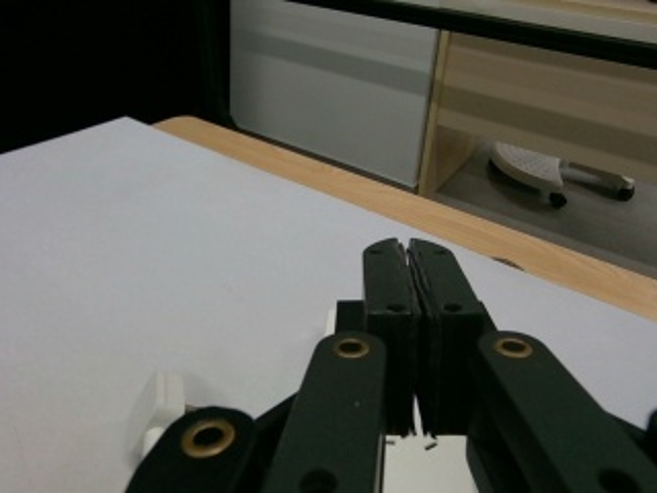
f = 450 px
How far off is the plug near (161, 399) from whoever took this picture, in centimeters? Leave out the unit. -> 24.0
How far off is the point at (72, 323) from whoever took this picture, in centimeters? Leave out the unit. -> 33.3
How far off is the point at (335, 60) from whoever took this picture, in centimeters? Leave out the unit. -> 155.6
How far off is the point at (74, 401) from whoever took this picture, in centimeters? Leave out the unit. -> 28.1
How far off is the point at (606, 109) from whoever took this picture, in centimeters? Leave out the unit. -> 119.4
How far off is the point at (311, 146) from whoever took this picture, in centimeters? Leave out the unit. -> 179.4
